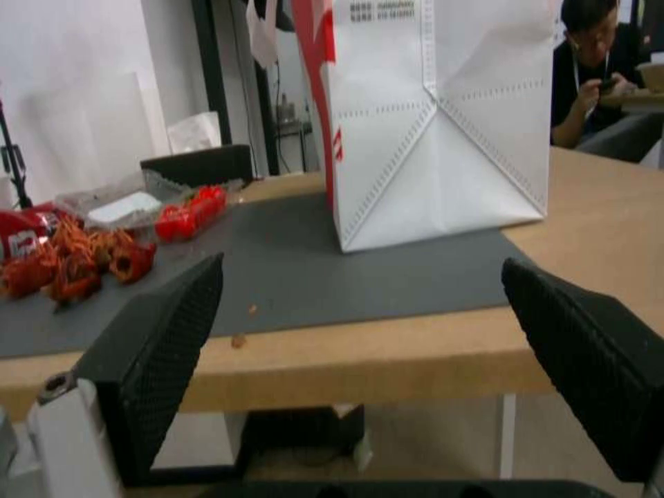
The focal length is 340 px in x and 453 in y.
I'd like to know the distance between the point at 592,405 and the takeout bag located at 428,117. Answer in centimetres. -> 25.8 cm.
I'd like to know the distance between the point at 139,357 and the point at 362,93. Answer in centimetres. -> 26.4 cm.
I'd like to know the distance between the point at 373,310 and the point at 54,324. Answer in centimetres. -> 27.9 cm.
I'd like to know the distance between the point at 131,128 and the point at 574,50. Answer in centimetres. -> 189.8 cm.
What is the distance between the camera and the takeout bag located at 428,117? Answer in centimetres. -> 30.7 cm.
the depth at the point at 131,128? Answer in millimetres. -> 822 mm.
